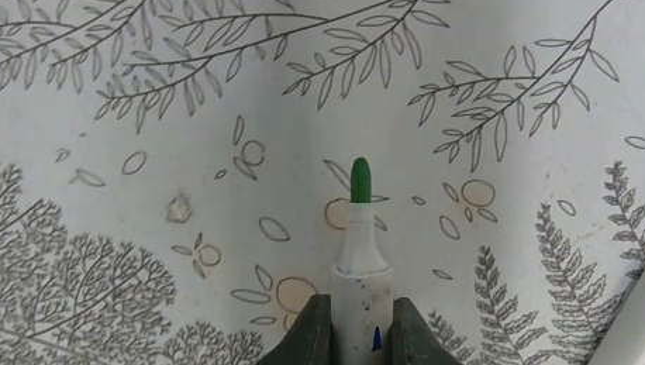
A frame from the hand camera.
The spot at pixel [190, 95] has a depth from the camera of 154 mm.
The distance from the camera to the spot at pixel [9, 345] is 165 mm.
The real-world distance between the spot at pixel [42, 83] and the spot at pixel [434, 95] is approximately 96 mm.
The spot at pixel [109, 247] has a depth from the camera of 160 mm.
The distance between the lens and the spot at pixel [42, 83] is 158 mm.
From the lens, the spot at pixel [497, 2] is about 144 mm away.
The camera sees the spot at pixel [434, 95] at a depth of 147 mm.
